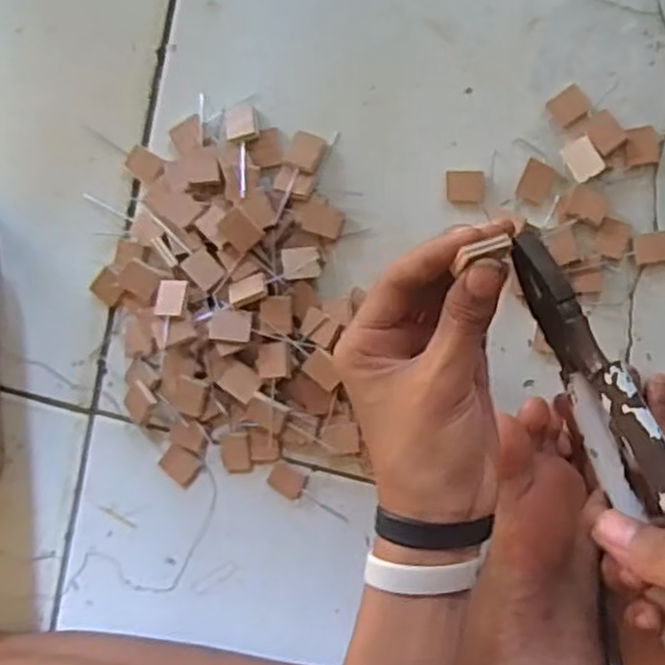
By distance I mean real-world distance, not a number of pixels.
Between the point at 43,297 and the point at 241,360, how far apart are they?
15.2 centimetres

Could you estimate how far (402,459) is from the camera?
1.091ft

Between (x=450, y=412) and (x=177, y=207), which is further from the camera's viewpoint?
(x=177, y=207)

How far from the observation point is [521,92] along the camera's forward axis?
0.460 m

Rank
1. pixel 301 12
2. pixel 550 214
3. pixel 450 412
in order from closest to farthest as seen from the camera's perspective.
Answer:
1. pixel 450 412
2. pixel 550 214
3. pixel 301 12

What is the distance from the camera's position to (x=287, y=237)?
1.635ft

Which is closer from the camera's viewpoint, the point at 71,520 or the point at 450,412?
the point at 450,412

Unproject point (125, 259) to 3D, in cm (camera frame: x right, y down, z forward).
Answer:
(-12.9, -4.9, 53.6)

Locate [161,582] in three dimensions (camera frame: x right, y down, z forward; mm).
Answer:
(-109, 171, 555)

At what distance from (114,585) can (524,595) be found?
0.969 feet

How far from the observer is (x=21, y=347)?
1.899 feet

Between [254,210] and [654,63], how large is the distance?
0.267 metres

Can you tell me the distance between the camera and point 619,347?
44.7 centimetres

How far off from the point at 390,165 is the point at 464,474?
230 mm

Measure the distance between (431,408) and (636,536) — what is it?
101 millimetres

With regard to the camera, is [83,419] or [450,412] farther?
[83,419]

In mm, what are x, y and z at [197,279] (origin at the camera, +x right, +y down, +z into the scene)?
(-79, -33, 499)

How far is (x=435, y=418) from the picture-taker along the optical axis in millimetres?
325

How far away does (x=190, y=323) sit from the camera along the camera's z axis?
504 mm

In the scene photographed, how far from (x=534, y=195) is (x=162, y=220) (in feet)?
0.782

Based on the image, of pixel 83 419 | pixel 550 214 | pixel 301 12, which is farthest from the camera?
pixel 83 419

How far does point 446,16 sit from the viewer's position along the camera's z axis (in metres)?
0.473

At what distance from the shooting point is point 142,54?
1.746 feet
